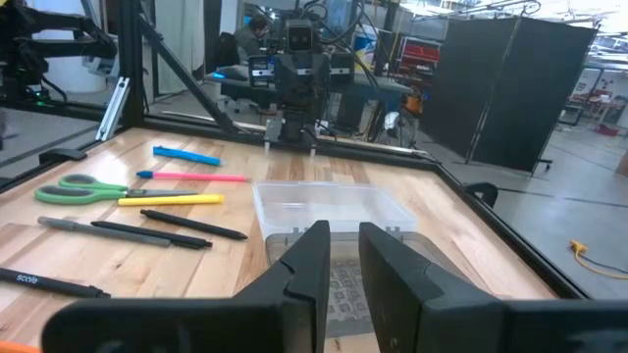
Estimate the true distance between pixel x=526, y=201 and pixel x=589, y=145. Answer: 287.7 cm
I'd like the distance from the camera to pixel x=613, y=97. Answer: 464.1 cm
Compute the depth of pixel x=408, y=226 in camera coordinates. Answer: 43.8 cm
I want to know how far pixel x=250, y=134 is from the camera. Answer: 74.3 cm
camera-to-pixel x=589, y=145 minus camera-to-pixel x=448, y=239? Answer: 448.5 cm
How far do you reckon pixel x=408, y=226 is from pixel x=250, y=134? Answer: 44.7 cm
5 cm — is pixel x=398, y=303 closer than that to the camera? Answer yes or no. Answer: no
